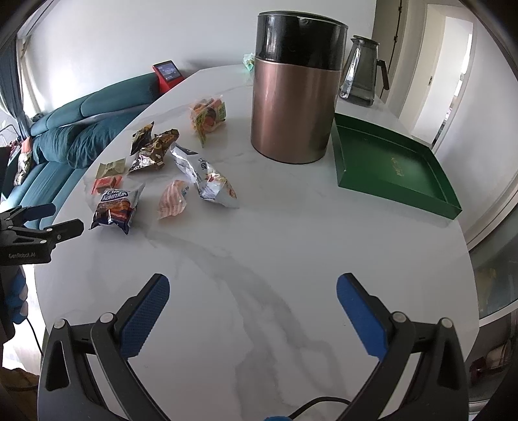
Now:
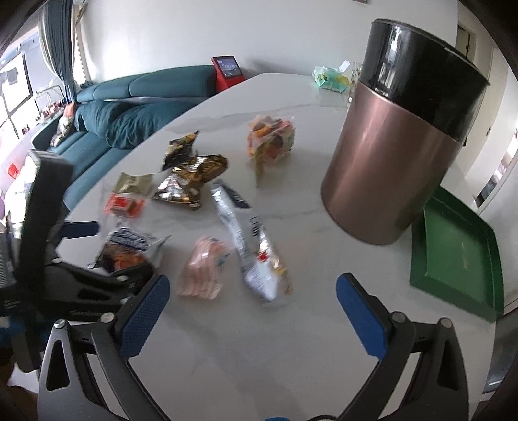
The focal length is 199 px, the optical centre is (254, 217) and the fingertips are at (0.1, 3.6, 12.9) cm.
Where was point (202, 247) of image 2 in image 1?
[169, 185]
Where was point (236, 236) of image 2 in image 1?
[191, 174]
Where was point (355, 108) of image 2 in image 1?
[256, 76]
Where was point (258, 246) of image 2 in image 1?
[207, 174]
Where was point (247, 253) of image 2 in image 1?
[200, 180]
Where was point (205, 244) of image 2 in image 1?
[171, 182]
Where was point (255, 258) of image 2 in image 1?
[206, 181]
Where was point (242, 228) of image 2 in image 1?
[194, 166]
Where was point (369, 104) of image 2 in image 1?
[264, 70]
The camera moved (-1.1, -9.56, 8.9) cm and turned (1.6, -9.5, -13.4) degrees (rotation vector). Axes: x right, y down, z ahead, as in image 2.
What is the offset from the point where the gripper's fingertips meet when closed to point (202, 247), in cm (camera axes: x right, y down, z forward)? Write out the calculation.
In image 1: (169, 185)
Lens distortion: too large to triangulate
Estimated depth ≈ 20.8 cm
Right of the camera ≈ -5.6 cm
Down from the camera ≈ 3.3 cm
Offset = (right, down, depth) − fingertips = (-5.6, 3.3, 20.8) − (0.1, 3.6, 12.9) = (-5.7, -0.3, 7.9) cm
Between the fingers? no
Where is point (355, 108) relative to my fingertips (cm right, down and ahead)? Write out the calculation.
In image 1: (256, 76)
Lens distortion: too large to triangulate
Estimated depth ≈ 17.0 cm
Right of the camera ≈ 10.9 cm
Down from the camera ≈ -11.6 cm
Offset = (right, down, depth) − fingertips = (10.9, -11.6, 17.0) − (0.1, 3.6, 12.9) = (10.8, -15.2, 4.1) cm
Between the fingers? no
